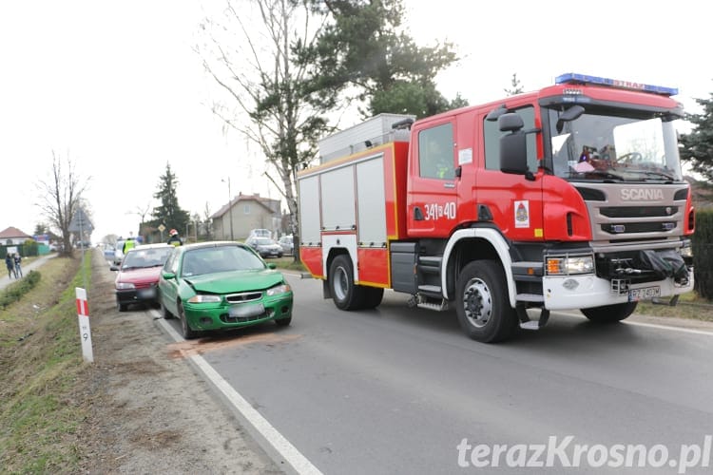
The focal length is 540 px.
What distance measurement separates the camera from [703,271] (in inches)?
352

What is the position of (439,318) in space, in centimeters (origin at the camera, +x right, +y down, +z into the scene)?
(141, 138, 912)

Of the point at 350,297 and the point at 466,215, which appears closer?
the point at 466,215

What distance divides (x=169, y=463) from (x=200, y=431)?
574 mm

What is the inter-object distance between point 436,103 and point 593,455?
58.4 ft

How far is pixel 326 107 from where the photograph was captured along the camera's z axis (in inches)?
882

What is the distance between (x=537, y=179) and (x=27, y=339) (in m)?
13.5

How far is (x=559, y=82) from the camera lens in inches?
239

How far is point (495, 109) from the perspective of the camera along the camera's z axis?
647 cm

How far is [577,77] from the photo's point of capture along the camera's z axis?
6.04m

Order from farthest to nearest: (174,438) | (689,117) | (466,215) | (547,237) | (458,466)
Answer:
(689,117) > (466,215) > (547,237) > (174,438) > (458,466)

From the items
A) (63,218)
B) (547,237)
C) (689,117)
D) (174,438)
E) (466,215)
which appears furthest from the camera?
(63,218)

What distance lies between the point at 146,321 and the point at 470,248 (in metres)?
6.93

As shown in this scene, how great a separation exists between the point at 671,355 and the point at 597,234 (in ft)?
5.38

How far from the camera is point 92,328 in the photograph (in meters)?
10.5

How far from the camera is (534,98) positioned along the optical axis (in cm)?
607

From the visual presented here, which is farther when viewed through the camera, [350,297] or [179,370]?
[350,297]

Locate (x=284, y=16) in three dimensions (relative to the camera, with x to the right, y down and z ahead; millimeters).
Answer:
(-3091, -9519, 23156)

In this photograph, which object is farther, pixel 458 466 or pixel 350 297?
pixel 350 297

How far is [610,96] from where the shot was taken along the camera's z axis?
612cm

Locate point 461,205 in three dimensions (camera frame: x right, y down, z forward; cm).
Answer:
(138, -42, 707)

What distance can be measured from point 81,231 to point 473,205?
12902 millimetres

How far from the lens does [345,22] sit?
20594 millimetres
